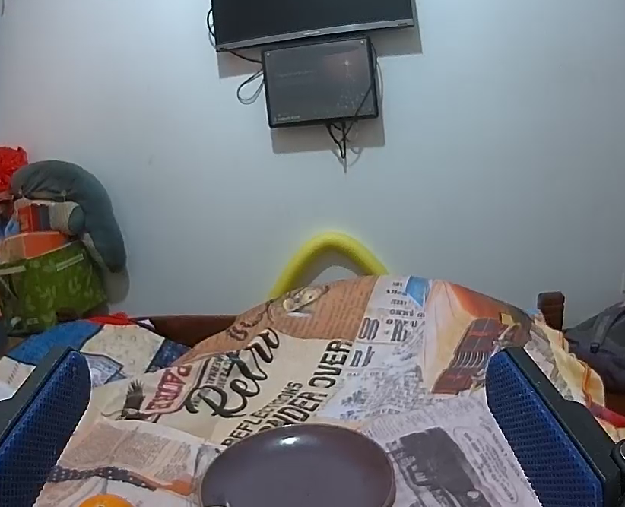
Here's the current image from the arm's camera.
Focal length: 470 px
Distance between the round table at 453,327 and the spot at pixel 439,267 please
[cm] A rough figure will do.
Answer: It's about 99 cm.
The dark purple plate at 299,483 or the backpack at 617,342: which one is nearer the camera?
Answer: It's the dark purple plate.
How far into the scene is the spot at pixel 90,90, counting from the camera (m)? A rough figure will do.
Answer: Approximately 1.79 m.
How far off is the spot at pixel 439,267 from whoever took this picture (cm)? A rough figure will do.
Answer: Roughly 176 cm.
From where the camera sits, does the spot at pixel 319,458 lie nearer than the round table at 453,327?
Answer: yes
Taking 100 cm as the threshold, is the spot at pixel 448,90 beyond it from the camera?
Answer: yes
